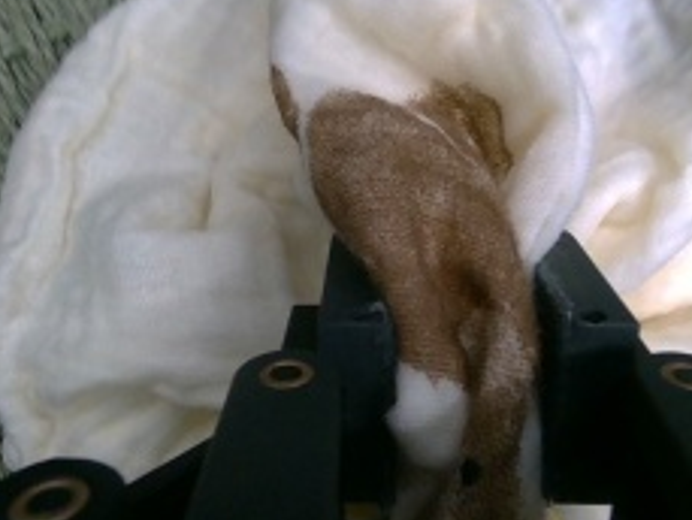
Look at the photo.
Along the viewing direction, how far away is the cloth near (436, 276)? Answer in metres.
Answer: 0.084 metres
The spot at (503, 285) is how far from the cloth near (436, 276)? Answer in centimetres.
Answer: 0.8 centimetres
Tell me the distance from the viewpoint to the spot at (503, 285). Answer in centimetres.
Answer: 8.1 centimetres
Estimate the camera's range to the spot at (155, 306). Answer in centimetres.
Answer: 10.6 centimetres
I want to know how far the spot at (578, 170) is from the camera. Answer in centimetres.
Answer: 9.0 centimetres
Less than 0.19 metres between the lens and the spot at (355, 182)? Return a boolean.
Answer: true
